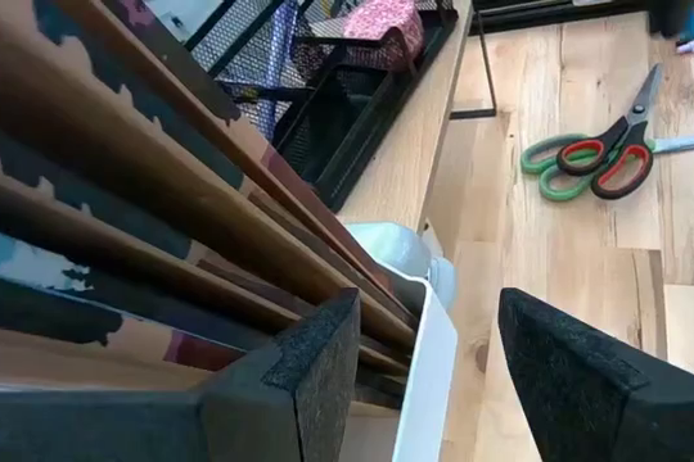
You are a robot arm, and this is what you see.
Q: In the gripper's own coordinates, how far up or down is the tall white file box at (431, 335) from its approach axis? Roughly is fine.
A: Down 4 cm
Q: How much more must the gripper move forward for its fingers to be level with the tall white file box at (431, 335)? Roughly is fine.
A: 5 cm
